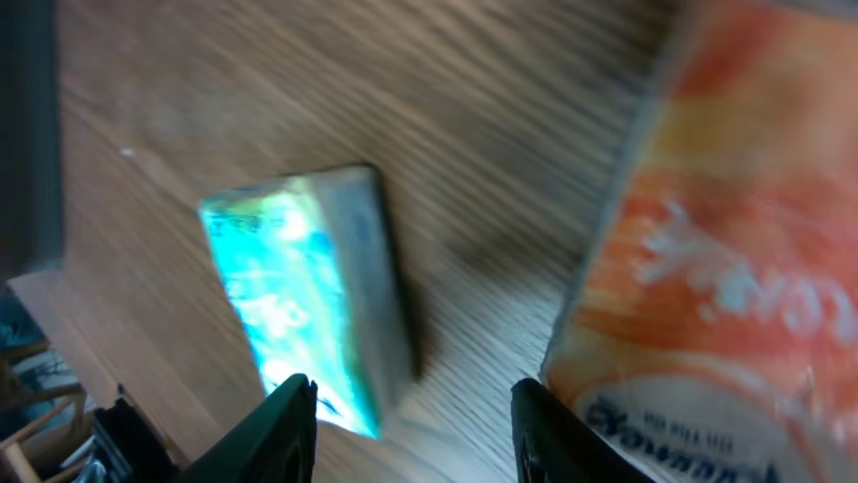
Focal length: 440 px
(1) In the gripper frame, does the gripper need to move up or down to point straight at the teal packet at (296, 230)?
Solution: up
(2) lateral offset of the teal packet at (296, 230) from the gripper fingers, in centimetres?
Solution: left 3.3
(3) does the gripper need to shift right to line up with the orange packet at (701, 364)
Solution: Yes
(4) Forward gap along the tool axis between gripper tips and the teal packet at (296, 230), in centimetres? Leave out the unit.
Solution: 3.1
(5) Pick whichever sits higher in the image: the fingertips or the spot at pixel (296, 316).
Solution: The spot at pixel (296, 316)
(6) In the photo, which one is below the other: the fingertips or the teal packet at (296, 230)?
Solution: The fingertips
